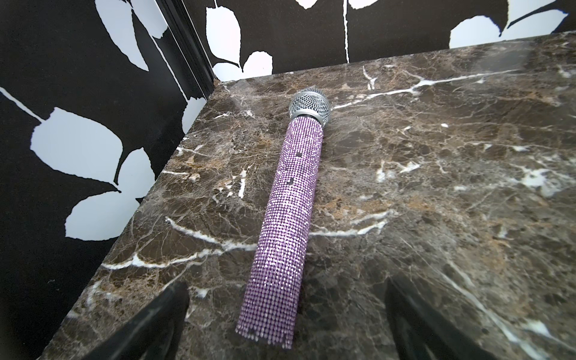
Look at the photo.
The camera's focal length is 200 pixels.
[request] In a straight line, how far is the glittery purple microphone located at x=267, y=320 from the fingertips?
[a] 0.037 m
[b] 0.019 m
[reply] a
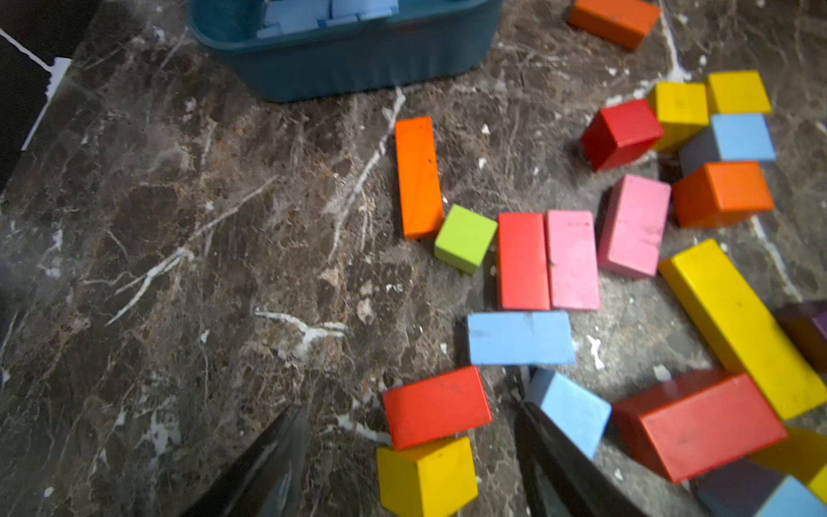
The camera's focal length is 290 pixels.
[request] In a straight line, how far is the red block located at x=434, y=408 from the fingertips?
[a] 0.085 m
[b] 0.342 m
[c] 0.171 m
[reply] a
